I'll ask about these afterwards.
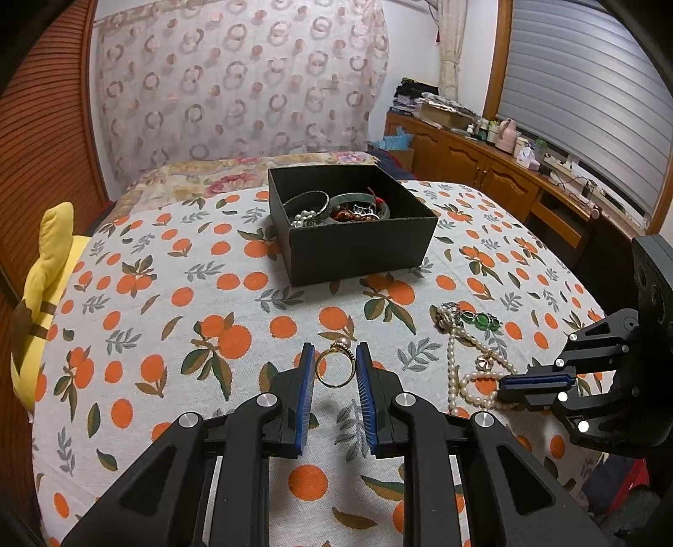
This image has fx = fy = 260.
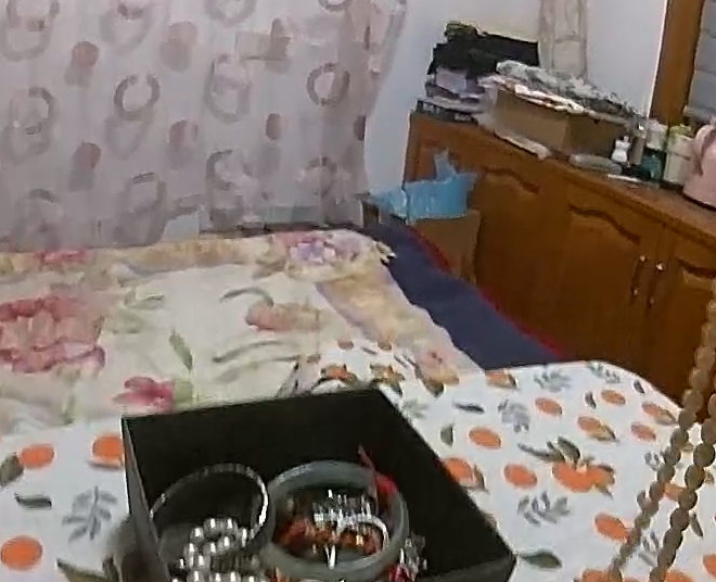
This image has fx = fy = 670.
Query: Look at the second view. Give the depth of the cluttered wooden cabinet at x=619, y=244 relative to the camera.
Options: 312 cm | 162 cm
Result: 162 cm
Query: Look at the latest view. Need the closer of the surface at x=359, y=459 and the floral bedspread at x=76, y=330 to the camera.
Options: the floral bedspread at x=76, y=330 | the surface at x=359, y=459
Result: the surface at x=359, y=459
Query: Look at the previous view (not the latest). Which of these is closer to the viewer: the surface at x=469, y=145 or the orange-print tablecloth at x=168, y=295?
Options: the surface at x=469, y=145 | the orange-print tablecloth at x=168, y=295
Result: the orange-print tablecloth at x=168, y=295
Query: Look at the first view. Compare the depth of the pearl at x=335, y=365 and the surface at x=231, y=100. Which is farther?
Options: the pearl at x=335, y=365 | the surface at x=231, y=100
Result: the surface at x=231, y=100
